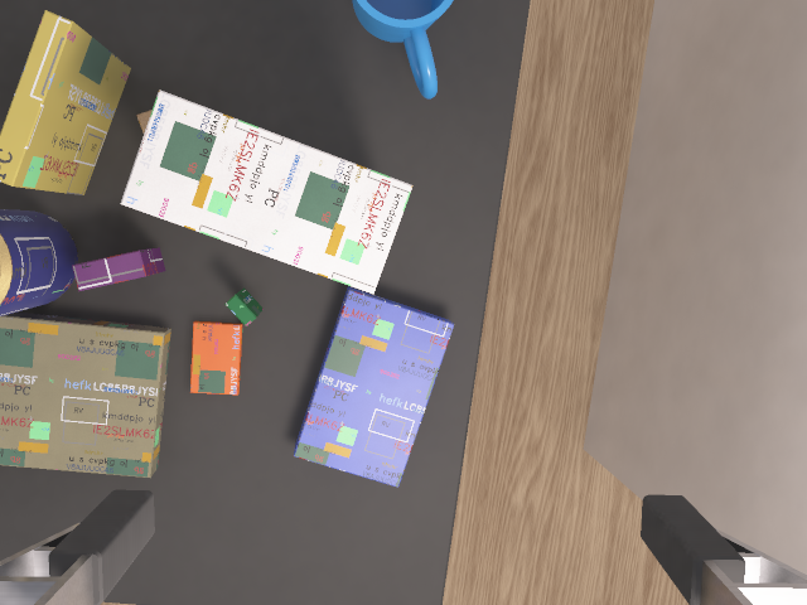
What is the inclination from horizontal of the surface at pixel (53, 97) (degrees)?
90

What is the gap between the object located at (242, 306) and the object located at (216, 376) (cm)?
0.9

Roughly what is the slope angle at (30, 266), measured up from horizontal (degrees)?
90

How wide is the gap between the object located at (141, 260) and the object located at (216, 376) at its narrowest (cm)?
4.0

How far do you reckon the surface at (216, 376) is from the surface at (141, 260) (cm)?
10.6

